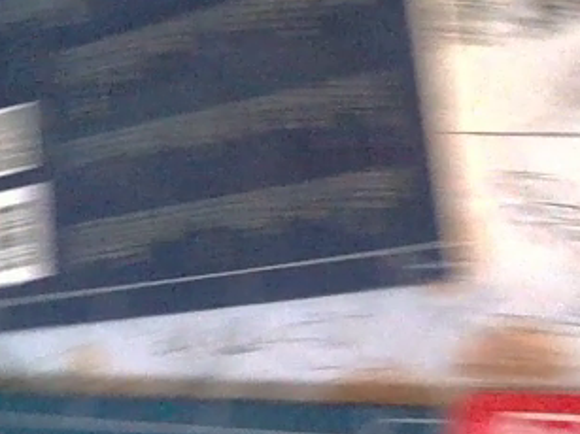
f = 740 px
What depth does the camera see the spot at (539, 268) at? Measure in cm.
The camera is 19.7 cm from the spot at (539, 268).
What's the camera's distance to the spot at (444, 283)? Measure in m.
About 0.206 m.
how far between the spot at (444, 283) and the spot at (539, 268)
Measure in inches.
That's roughly 1.0 in.
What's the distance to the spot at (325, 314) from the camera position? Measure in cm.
Around 22.0 cm.
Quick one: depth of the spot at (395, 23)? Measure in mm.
It's about 211 mm away.
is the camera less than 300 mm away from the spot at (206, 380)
Yes.
